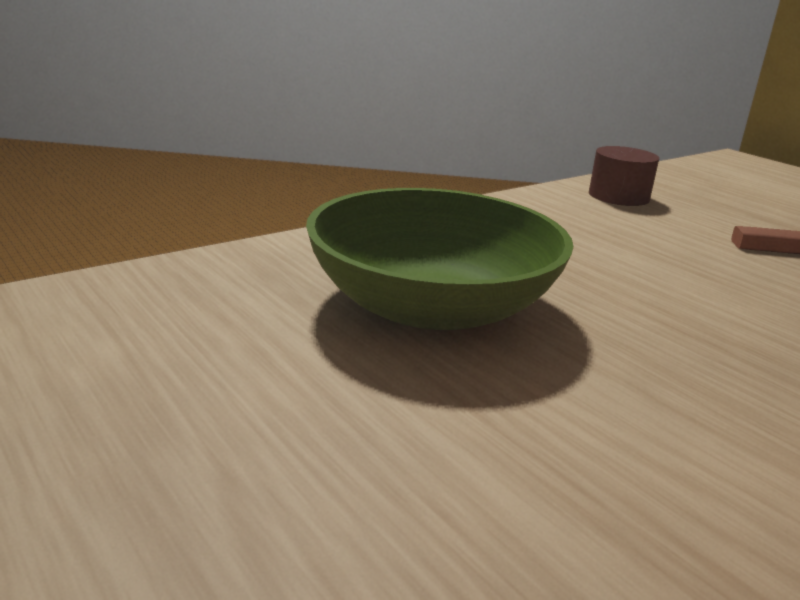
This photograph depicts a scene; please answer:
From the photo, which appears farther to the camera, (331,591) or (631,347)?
(631,347)

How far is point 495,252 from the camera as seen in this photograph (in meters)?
0.292

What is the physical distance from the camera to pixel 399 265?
0.292 metres

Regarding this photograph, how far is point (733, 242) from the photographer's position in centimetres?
35.5

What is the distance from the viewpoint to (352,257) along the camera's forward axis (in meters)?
0.281

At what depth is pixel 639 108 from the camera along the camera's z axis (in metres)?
3.023

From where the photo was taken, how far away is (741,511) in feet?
0.590

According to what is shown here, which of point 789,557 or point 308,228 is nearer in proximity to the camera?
point 789,557

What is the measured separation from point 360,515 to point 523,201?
0.258 m

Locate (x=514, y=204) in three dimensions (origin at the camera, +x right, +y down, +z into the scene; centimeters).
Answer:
(4.6, -3.8, 29.2)

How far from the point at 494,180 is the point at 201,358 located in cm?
303.5

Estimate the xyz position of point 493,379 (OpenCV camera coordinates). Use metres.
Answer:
(0.029, 0.025, 0.228)

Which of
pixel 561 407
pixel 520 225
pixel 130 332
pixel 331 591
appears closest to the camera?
pixel 331 591

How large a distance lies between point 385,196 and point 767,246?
0.187m

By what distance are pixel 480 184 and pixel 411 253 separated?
2871 millimetres

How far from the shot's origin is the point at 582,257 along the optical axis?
325mm

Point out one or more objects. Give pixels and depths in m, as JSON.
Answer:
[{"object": "cylinder", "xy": [623, 175], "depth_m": 0.392}]

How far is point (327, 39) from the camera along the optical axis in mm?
2993
